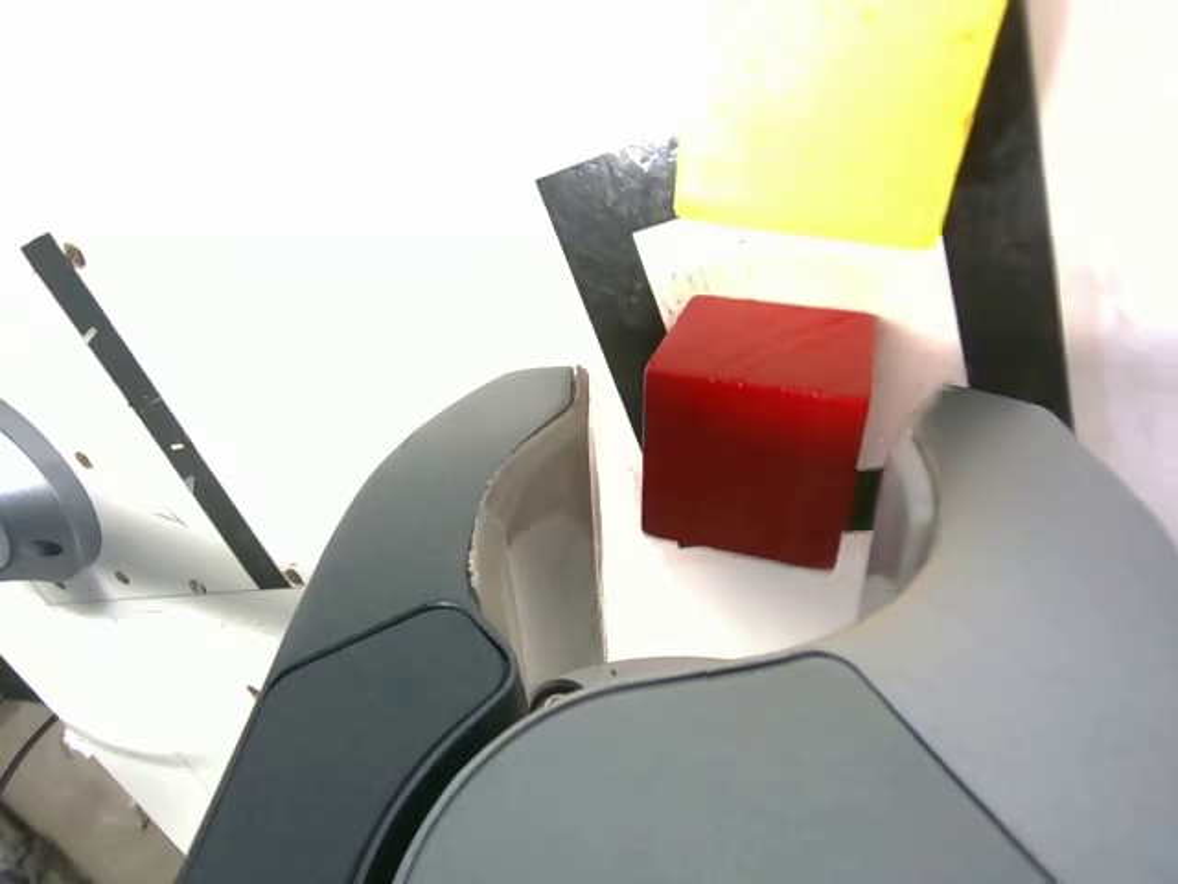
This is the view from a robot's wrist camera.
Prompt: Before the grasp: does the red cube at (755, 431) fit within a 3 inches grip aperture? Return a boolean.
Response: true

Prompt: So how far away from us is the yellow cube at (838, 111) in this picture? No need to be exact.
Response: around 4 inches

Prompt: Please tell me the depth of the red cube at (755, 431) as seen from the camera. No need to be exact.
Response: around 5 inches

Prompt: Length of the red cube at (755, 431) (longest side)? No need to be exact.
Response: around 2 inches

